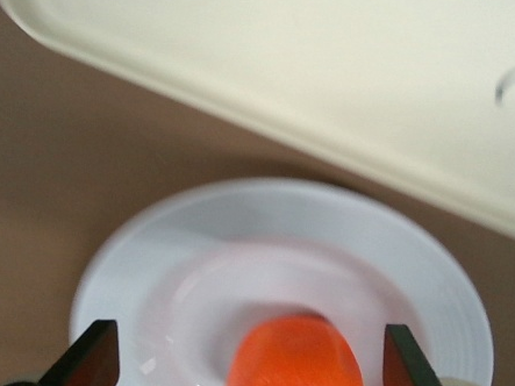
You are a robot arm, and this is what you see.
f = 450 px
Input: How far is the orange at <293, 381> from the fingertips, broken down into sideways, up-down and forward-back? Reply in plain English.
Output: About 1.6 centimetres to the right, 3.3 centimetres down and 3.6 centimetres forward.
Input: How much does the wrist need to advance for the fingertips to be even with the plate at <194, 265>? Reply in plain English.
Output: Estimated 6.8 centimetres.
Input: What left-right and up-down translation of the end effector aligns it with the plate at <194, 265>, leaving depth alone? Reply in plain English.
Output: Approximately 3.4 centimetres to the left and 1.1 centimetres up.
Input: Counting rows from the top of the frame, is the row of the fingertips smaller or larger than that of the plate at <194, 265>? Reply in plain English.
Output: The row number is larger for the fingertips.
